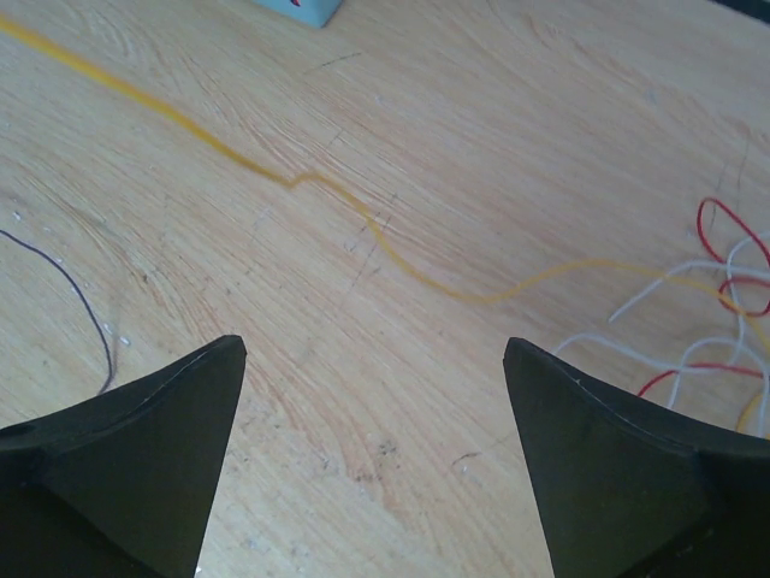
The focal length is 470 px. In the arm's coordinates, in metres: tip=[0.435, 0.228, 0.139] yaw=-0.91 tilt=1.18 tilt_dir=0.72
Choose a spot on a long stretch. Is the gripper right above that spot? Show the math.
Long stretch: pixel (300, 180)
Going straight down, the gripper lands at: (411, 389)
Gap right in the image ≈ -0.072 m
Gap up in the image ≈ 0.134 m
Image right, in the arm's axes = (cos(yaw), sin(yaw)) = (cos(-0.91), sin(-0.91)) = (0.614, -0.790)
Image up, in the arm's axes = (-sin(yaw), cos(yaw)) = (0.790, 0.614)
Move = gap right × image right + gap up × image up = -0.072 × (0.614, -0.790) + 0.134 × (0.790, 0.614) = (0.062, 0.139) m
Goal = tip + move = (0.435, 0.228) + (0.062, 0.139) = (0.497, 0.367) m
Length of the move = √(0.062² + 0.139²) = 0.152 m
Lined up (within 0.02 m)? 0.152 ≥ 0.02, so no
